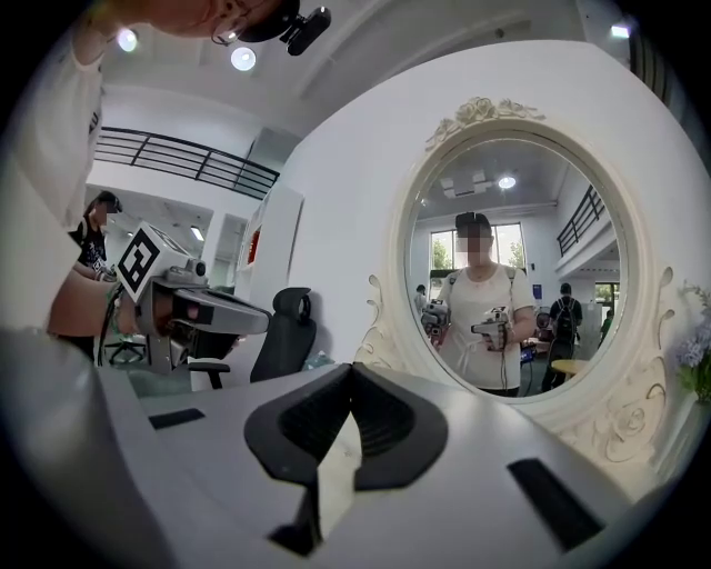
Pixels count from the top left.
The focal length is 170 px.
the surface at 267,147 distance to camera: 2930 millimetres.
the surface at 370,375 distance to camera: 91 millimetres.
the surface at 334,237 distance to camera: 783 millimetres.
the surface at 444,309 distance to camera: 321 millimetres.
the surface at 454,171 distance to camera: 339 millimetres.
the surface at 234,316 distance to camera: 152 millimetres.
